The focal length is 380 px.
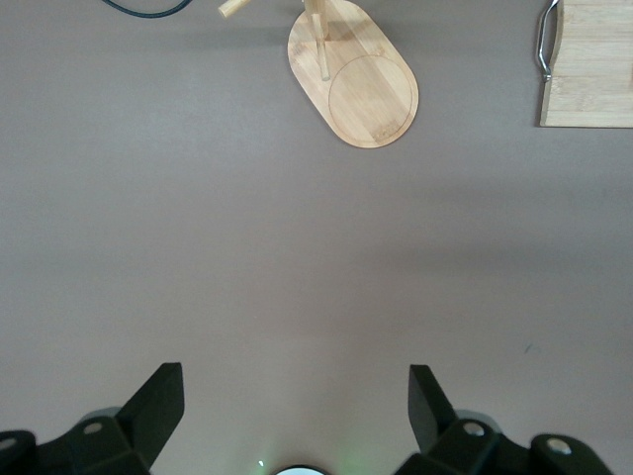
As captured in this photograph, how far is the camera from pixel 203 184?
0.602 metres

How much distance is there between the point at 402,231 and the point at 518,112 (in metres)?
0.242

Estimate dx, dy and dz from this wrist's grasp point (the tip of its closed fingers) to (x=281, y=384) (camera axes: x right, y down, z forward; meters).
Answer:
(-0.057, 0.190, 0.513)

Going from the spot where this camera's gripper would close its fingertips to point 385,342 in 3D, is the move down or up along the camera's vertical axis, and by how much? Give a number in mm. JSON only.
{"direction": "down", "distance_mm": 110}

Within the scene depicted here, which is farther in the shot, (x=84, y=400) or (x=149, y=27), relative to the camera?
(x=84, y=400)

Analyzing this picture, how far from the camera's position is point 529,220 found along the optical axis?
0.594 meters

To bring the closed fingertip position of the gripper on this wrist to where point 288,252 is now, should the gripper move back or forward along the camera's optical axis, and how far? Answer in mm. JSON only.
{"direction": "forward", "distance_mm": 457}

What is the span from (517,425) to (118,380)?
0.722 metres

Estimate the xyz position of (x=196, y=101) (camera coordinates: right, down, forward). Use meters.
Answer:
(-0.185, -0.211, 0.573)

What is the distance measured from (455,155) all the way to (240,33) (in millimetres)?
363

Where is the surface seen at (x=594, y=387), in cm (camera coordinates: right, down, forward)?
(47.5, 25.1, 65.5)

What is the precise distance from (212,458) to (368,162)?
614 millimetres

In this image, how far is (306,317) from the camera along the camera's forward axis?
64.6 centimetres

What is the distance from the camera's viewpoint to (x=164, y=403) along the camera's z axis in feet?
0.443

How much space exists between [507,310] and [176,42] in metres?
0.663

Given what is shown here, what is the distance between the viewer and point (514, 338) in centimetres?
64.1

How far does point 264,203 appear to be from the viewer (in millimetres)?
605

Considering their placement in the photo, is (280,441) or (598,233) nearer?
(598,233)

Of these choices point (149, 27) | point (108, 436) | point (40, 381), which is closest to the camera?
point (108, 436)

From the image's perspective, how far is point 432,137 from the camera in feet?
1.876

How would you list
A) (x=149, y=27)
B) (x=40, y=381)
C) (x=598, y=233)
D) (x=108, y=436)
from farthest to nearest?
1. (x=40, y=381)
2. (x=598, y=233)
3. (x=149, y=27)
4. (x=108, y=436)

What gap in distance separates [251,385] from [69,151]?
488 mm

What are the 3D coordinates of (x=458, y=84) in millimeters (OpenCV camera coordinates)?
(202, -228, 554)

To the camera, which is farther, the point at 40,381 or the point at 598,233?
the point at 40,381

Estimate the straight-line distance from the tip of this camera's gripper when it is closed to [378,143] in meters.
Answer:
0.466

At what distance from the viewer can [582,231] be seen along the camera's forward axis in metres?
0.595

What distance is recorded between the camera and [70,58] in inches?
22.30
